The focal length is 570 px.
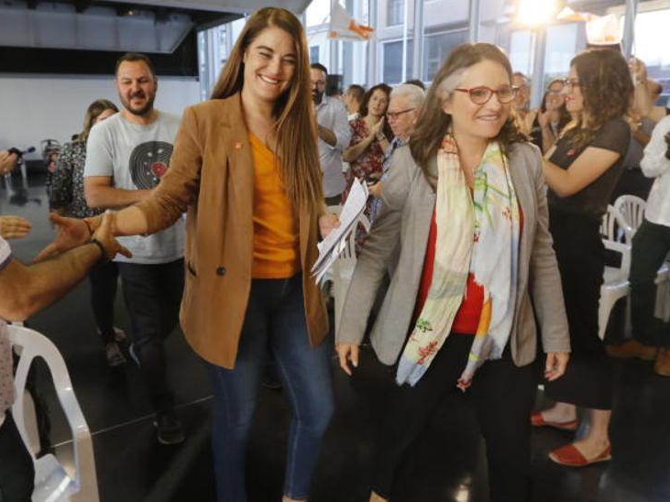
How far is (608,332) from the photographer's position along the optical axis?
3712 mm

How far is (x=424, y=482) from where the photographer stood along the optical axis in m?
2.33

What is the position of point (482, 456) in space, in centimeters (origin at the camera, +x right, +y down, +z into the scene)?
(62, 88, 253)

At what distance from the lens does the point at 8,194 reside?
1051 cm

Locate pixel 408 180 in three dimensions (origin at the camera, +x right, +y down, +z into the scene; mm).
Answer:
(198, -195, 1615)

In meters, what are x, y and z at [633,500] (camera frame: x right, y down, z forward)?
(1.12, 0.94, 2.28)

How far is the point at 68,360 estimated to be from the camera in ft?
11.2

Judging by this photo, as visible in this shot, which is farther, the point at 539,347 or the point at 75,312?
the point at 75,312

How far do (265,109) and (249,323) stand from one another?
0.62 meters

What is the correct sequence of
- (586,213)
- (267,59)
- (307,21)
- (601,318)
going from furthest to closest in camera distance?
(307,21) → (601,318) → (586,213) → (267,59)

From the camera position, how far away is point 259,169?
161 cm

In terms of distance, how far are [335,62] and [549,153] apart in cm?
748

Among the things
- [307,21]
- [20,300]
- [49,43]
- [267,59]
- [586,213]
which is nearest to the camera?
[20,300]

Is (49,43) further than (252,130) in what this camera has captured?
Yes

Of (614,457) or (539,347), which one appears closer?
(539,347)

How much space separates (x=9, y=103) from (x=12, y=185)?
2.57 m

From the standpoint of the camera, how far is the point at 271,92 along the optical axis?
1.56 metres

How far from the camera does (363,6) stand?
347 inches

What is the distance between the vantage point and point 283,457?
2.45 meters

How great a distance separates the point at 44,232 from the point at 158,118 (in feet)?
18.0

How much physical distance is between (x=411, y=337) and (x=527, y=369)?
35 cm

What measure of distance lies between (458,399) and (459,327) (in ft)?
4.87

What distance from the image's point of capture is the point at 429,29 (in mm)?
8448
